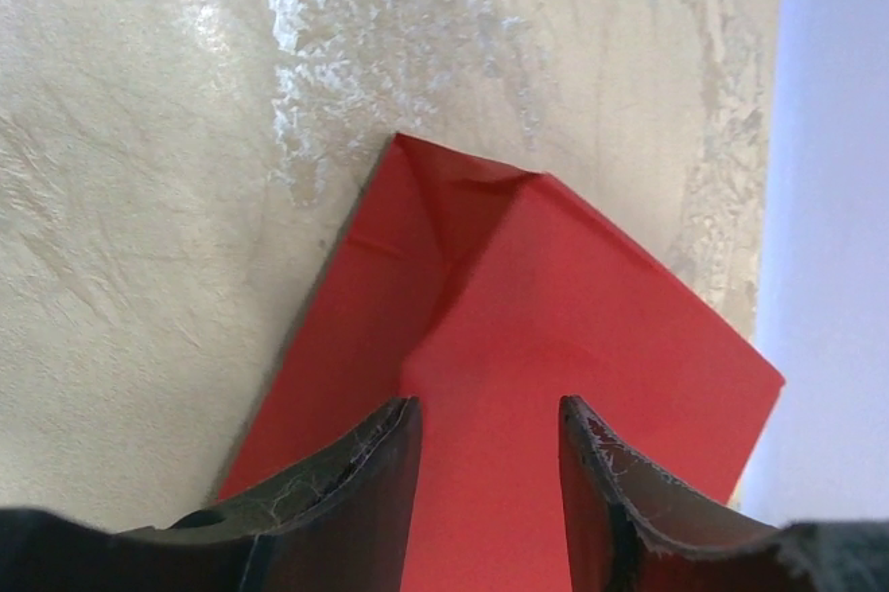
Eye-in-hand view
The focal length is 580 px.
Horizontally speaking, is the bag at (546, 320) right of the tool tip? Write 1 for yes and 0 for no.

1

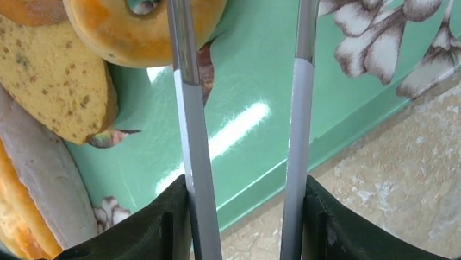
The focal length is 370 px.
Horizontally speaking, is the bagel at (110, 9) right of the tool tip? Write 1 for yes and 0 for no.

0

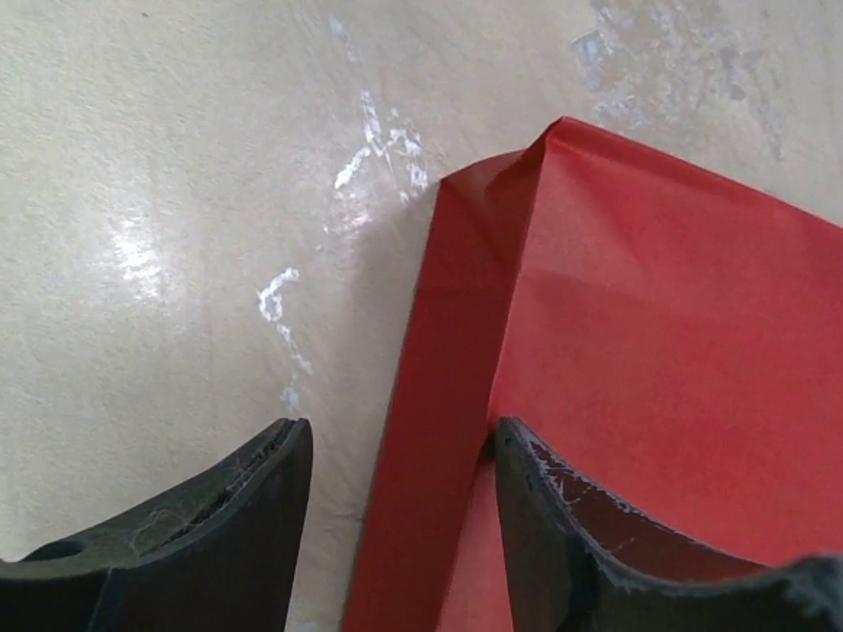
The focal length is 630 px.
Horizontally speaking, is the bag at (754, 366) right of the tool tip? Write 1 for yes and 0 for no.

1

